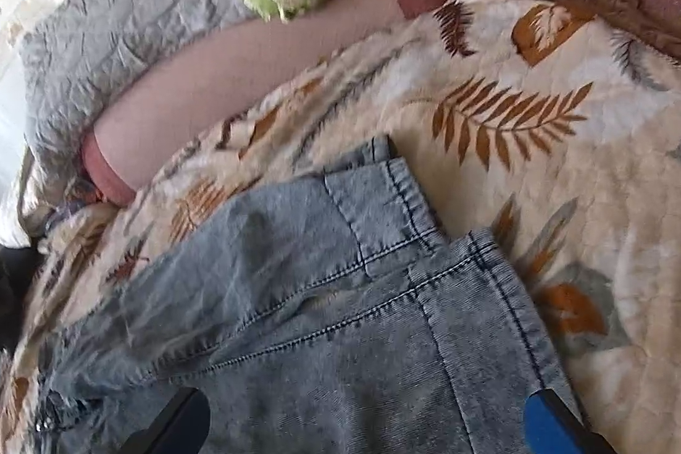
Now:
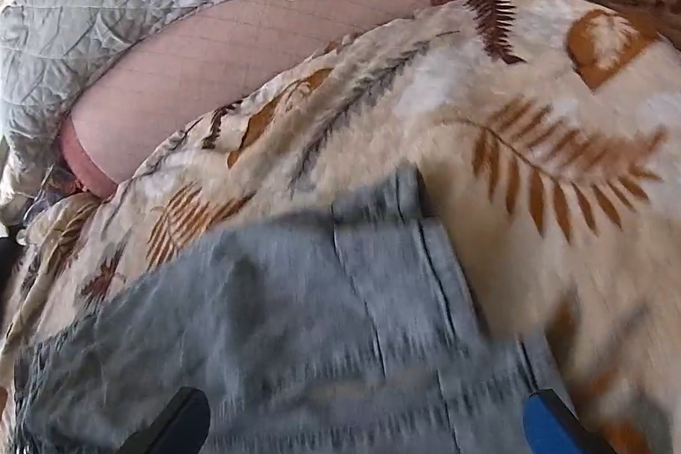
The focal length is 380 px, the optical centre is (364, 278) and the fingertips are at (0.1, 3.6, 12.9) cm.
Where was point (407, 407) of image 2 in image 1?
[385, 297]
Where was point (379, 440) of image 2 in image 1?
[364, 323]
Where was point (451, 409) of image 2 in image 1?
[420, 292]
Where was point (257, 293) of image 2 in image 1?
[265, 236]
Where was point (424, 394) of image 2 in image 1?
[398, 285]
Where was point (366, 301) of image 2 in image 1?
[350, 222]
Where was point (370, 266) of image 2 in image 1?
[351, 195]
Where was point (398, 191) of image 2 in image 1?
[373, 150]
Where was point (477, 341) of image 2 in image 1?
[437, 241]
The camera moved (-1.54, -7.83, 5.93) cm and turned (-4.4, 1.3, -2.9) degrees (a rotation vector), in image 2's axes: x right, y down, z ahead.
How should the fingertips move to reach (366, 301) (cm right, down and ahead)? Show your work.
Match in image 1: (350, 222)
Lens distortion: small
Without the rotation = (350, 222) rotated by (4.4, -1.3, 2.9) degrees = (345, 191)
Disparity in y = 191 − 301 = -110 px
Pixels from centre = 191 − 278 = -87 px
Depth = (focal length × move down − pixels from centre × move ahead) ÷ disparity = (380 × (-7.83) − (-87) × 5.93) ÷ (-110) = (-2975.4 − (-515.91)) ÷ (-110) = -2459.49 ÷ (-110) = 22.4 cm
Right of the camera = (x − centre x) × depth ÷ focal length = (366 − 364) × 22.4 ÷ 380 = 0.1 cm
Down from the camera = (y − centre y) × depth ÷ focal length = (301 − 278) × 22.4 ÷ 380 = 1.4 cm
Offset = (right, down, depth) − fingertips = (0.1, 1.4, 22.4) − (0.1, 3.6, 12.9) = (0.0, -2.2, 9.5) cm
Would closing now pinch that exact spot? no
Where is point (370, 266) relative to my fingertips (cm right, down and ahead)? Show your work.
Match in image 1: (351, 195)
Lens distortion: small
Without the rotation = (351, 195) rotated by (4.4, -1.3, 2.9) degrees = (347, 163)
Disparity in y = 163 − 266 = -103 px
Pixels from centre = 163 − 278 = -115 px
Depth = (focal length × move down − pixels from centre × move ahead) ÷ disparity = (380 × (-7.83) − (-115) × 5.93) ÷ (-103) = (-2975.4 − (-681.95)) ÷ (-103) = -2293.45 ÷ (-103) = 22.3 cm
Right of the camera = (x − centre x) × depth ÷ focal length = (370 − 364) × 22.3 ÷ 380 = 0.4 cm
Down from the camera = (y − centre y) × depth ÷ focal length = (266 − 278) × 22.3 ÷ 380 = -0.7 cm
Offset = (right, down, depth) − fingertips = (0.4, -0.7, 22.3) − (0.1, 3.6, 12.9) = (0.3, -4.3, 9.4) cm
Would closing now pinch that exact spot? no
